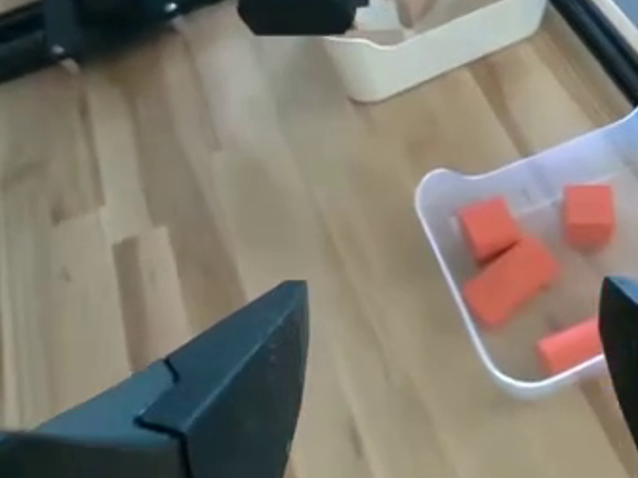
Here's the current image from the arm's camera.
### I need to center on the block located at (524, 271). Shift left or right? Answer in a sentence.
Horizontally, the block located at (524, 271) is offset from the gripper to the right.

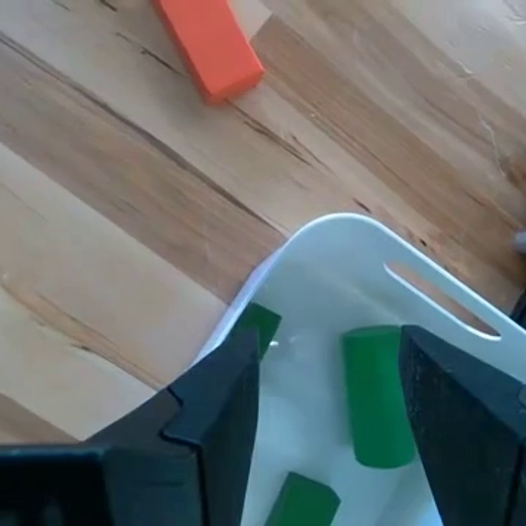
### I need to center on the red-orange bar block. Shift left or right? Answer in a sentence.
Horizontally, the red-orange bar block is offset from the gripper to the left.

